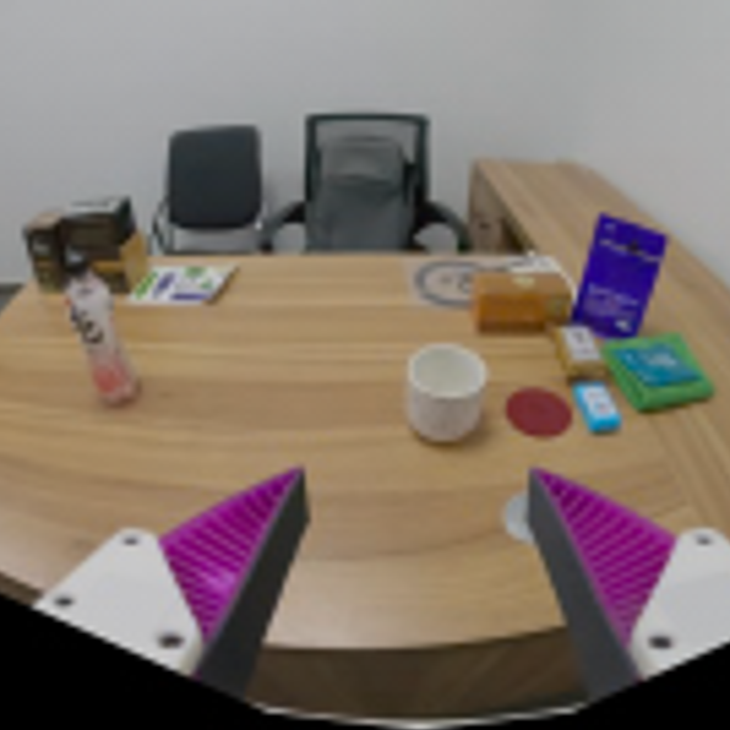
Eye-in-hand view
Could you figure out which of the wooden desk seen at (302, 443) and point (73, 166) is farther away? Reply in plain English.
Of the wooden desk seen at (302, 443) and point (73, 166), the more remote from the camera is point (73, 166).
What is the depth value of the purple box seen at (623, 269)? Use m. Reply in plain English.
From where the picture was taken, the purple box seen at (623, 269) is about 0.662m away.
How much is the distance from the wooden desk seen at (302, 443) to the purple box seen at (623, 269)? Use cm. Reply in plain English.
The straight-line distance between the wooden desk seen at (302, 443) and the purple box seen at (623, 269) is 54.6cm.
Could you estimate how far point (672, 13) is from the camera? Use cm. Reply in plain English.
Seen from the camera, point (672, 13) lies at a depth of 84.6cm.
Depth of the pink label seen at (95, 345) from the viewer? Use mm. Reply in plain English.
The distance from the camera to the pink label seen at (95, 345) is 534mm.
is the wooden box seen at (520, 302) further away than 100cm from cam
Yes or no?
No.
